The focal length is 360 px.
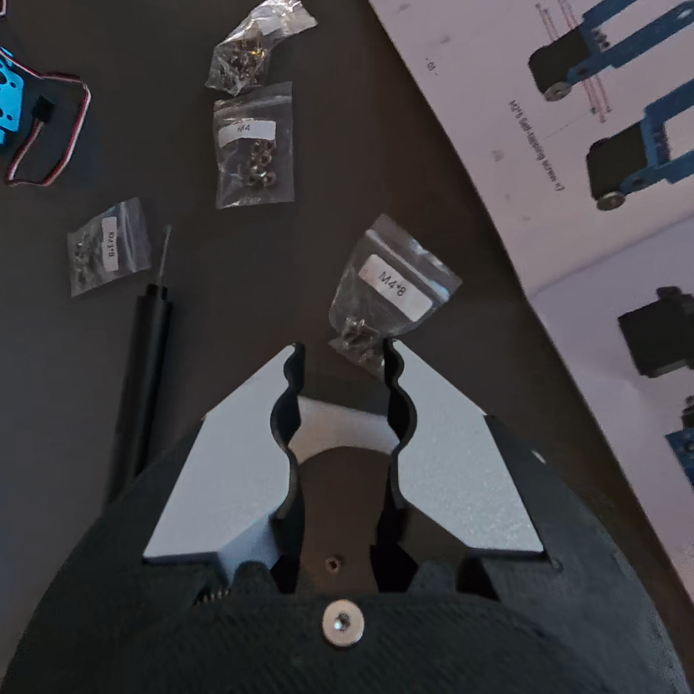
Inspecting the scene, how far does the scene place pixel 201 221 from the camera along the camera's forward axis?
0.642 ft

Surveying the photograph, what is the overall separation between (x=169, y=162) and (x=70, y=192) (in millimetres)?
77

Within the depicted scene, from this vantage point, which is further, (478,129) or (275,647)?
(478,129)

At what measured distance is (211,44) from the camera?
0.204 metres

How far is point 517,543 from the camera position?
0.201 feet

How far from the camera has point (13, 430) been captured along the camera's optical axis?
230 mm

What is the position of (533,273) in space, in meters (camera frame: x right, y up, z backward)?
(0.071, 0.026, -0.136)

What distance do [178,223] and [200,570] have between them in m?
0.189

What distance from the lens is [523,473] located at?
0.075 metres

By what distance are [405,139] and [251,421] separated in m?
0.140

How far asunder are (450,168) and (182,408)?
17.2cm

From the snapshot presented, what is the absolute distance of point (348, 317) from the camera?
0.159 metres

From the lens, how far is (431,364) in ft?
0.490

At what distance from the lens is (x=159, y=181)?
0.680 ft

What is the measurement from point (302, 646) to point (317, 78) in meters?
0.215

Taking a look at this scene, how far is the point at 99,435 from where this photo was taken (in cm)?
20.5

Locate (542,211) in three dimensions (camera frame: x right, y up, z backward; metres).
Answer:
(0.071, 0.048, -0.133)

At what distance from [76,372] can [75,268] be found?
0.064 meters

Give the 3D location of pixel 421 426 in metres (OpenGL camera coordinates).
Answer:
(0.019, -0.021, -0.089)
